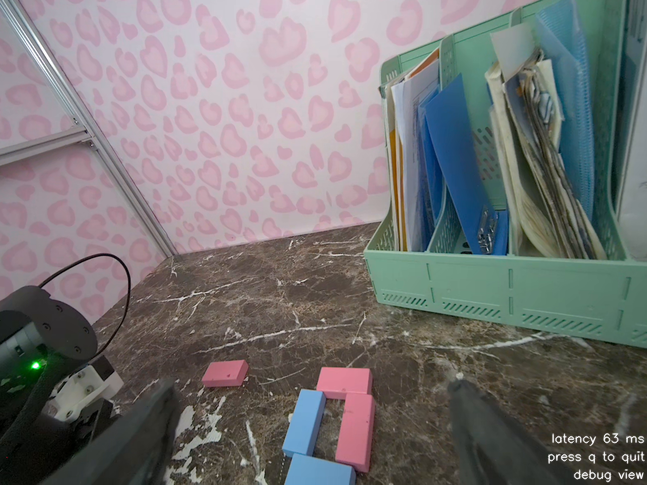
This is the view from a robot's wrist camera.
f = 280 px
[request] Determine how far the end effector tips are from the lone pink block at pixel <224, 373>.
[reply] about 0.340m
